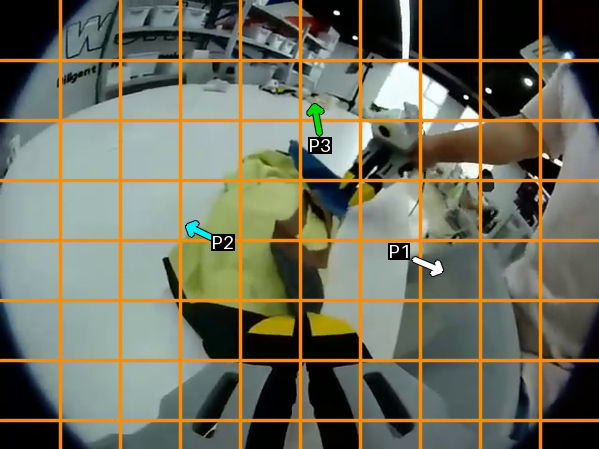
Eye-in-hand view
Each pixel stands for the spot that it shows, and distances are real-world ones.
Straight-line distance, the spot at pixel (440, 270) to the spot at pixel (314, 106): 1274 mm.
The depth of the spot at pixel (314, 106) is 1175 mm.
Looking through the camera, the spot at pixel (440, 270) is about 259 mm away.
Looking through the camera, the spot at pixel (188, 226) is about 205 mm away.
